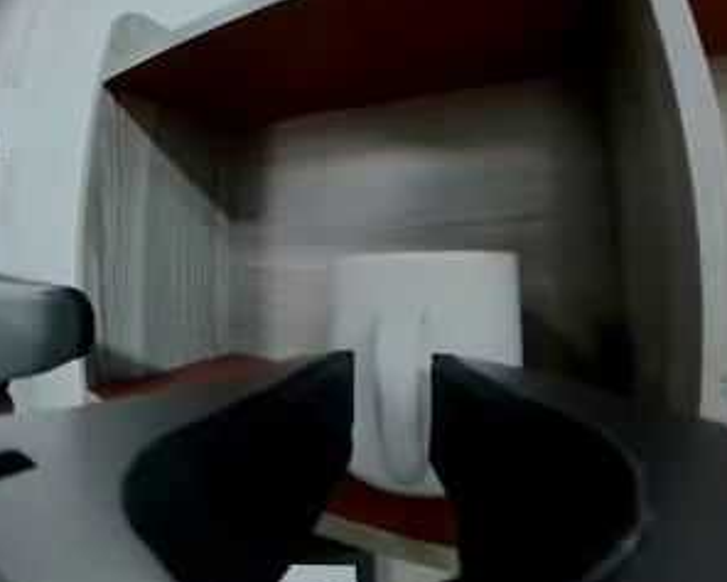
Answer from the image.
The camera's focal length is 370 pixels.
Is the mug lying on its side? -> No, the mug is standing upright.
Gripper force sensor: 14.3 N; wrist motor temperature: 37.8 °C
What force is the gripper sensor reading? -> 14.3 N
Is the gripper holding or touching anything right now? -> The black fingers are on either side of the white mug's handle, though it isn't clear whether they are gripping it yet.
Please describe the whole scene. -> A white mug stands inside an open shelf compartment with grey wood-grain walls and reddish-brown surfaces above and below. Two dark gripper fingers reach in from the bottom of the view, one on each side of the mug's handle. Part of another grey and black object shows at the left edge.
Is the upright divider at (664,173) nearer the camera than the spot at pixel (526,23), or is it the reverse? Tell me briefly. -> The closer one is the upright divider at (664,173).
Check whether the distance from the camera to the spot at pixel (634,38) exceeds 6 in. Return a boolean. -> False
